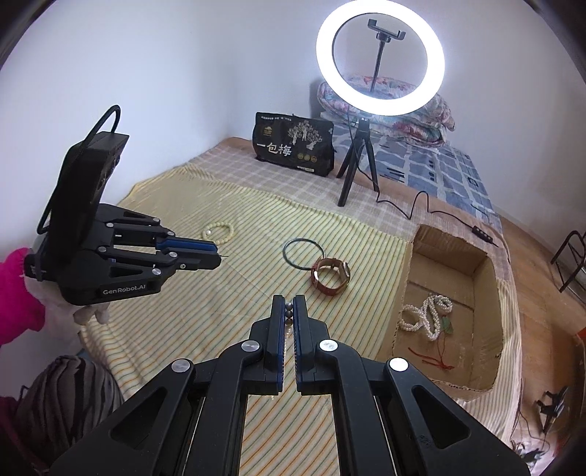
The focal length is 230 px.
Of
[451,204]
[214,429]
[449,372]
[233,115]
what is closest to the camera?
[214,429]

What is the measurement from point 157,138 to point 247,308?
52.9 centimetres

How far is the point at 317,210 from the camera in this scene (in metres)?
0.449

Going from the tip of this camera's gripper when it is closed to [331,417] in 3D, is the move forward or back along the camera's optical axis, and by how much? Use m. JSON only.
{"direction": "forward", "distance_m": 0.062}

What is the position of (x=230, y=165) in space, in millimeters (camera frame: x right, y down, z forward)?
(-164, -220, 597)

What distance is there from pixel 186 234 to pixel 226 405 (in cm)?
38.6

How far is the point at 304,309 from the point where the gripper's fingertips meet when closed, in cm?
2.5

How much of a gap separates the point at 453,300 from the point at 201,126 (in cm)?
78.7

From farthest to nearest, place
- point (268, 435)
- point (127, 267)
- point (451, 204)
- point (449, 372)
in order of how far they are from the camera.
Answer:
point (451, 204) → point (449, 372) → point (268, 435) → point (127, 267)

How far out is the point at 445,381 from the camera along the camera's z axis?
19.8 cm

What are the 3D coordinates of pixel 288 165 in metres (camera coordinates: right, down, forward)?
(0.000, -0.214, 0.591)

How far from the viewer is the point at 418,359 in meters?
0.229

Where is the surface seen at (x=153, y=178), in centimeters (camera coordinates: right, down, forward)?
(-36.8, -17.7, 52.1)

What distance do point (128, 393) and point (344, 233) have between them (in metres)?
0.431

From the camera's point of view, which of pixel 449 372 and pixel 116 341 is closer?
pixel 449 372

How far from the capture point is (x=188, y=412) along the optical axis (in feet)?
0.169

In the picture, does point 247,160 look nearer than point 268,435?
No

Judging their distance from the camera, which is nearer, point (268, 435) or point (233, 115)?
point (268, 435)

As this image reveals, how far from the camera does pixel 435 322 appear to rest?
0.263m

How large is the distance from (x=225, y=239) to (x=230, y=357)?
328 mm

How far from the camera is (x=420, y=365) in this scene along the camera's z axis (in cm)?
22.3

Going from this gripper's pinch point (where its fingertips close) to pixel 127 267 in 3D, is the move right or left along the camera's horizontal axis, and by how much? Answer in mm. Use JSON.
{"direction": "left", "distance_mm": 115}

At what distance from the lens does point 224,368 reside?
0.211 feet

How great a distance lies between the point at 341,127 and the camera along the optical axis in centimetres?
102.4

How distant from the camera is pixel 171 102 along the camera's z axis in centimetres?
47.6

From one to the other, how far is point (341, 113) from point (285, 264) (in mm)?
1038

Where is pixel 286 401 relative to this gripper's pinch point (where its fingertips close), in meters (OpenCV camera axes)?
(-0.003, 0.139, 0.078)
